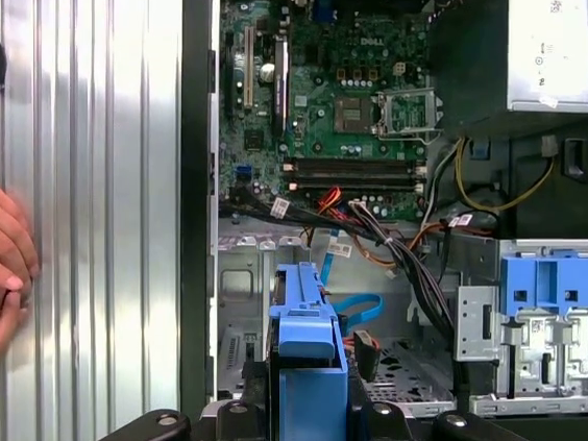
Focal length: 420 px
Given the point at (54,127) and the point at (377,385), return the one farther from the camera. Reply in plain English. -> In this photo, of the point at (54,127) and the point at (377,385), the more distant one is the point at (54,127).
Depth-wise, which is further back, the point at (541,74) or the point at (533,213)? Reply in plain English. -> Of the point at (541,74) and the point at (533,213), the camera is farther from the point at (533,213).
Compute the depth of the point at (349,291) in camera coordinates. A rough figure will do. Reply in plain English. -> The range from the camera to the point at (349,291) is 0.49m.
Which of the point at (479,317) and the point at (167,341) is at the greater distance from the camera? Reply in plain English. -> Of the two, the point at (479,317) and the point at (167,341), the farther is the point at (167,341).
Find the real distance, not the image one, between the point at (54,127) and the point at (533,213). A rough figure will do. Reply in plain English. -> Going straight from the point at (54,127) to the point at (533,213) covers 0.53m.
